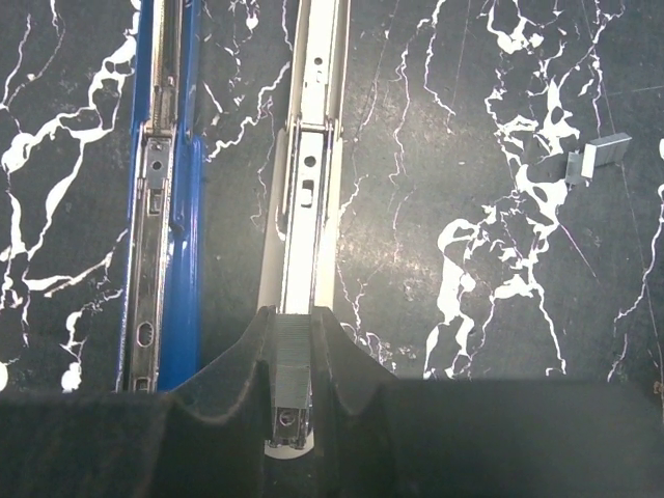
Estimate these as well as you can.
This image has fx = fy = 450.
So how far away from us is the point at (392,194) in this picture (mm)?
225
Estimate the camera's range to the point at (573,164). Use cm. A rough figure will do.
24
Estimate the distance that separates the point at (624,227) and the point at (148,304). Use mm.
233
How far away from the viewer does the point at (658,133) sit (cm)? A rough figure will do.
25
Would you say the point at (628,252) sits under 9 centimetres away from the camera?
no
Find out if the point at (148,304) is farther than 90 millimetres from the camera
yes
